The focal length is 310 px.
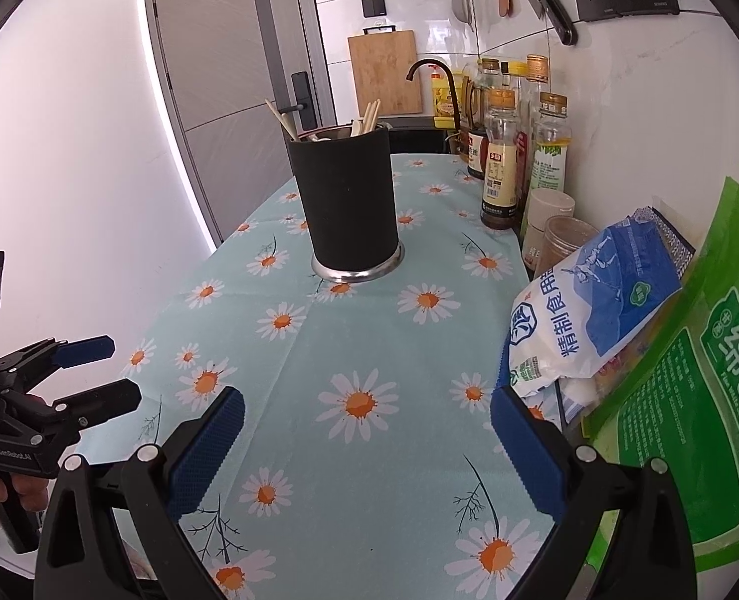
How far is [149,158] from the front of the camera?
1176mm

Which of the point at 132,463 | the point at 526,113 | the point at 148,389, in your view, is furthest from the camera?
the point at 526,113

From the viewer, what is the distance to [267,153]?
1.321 metres

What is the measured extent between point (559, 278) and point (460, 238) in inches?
7.90

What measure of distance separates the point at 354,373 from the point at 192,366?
17.8cm

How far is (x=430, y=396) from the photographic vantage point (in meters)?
0.232

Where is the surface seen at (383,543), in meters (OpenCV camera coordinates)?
(0.010, 0.156, 0.150)

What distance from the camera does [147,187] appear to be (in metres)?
1.214

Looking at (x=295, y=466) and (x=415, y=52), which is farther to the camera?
(x=415, y=52)

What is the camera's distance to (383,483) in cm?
18.3

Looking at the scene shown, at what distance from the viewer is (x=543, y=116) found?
264 mm

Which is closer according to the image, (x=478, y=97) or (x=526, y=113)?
(x=526, y=113)

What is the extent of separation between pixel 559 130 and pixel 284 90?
1.256 meters

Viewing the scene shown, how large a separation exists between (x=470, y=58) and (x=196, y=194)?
5.185ft

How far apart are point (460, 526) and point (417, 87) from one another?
127.6 cm

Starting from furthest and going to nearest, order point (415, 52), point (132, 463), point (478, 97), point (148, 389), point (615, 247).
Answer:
point (415, 52)
point (478, 97)
point (148, 389)
point (615, 247)
point (132, 463)

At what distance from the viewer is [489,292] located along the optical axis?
1.022ft

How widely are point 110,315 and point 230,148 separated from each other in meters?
1.031

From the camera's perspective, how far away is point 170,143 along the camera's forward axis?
1.277 meters

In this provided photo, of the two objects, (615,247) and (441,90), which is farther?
(441,90)

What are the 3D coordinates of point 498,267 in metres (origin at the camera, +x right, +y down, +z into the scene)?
(0.154, -0.039, 0.342)

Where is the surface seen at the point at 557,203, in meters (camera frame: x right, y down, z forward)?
(0.196, -0.102, 0.264)

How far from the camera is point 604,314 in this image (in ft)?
0.532
